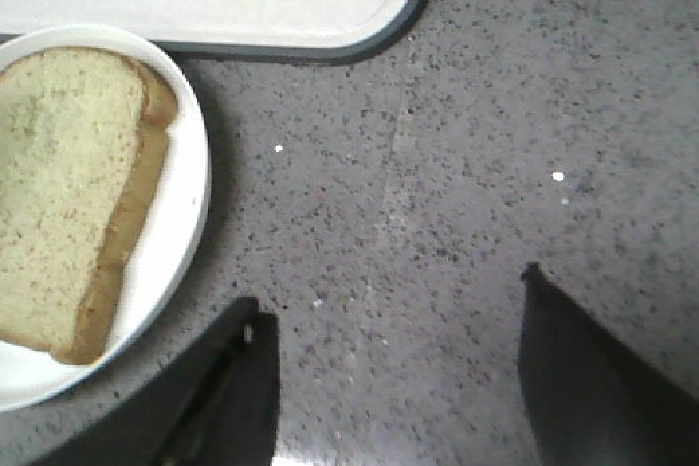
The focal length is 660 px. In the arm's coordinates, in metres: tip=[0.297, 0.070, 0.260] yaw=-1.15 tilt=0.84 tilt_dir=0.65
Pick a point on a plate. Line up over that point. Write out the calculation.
Plate: pixel (187, 190)
Going straight down, the gripper lands at: (496, 415)
Gap right in the image ~ -0.128 m
Gap up in the image ~ 0.098 m
Image right, in the arm's axes = (cos(yaw), sin(yaw)) = (cos(-1.15), sin(-1.15)) = (0.408, -0.913)
Image up, in the arm's axes = (-sin(yaw), cos(yaw)) = (0.913, 0.408)
Move = gap right * image right + gap up * image up = -0.128 * (0.408, -0.913) + 0.098 * (0.913, 0.408) = (0.037, 0.157) m
Target = tip + move = (0.297, 0.070) + (0.037, 0.157) = (0.334, 0.227) m
Length of the move = sqrt(0.037**2 + 0.157**2) = 0.161 m
Lined up before the move (within 0.02 m)? 0.161 >= 0.02, so no
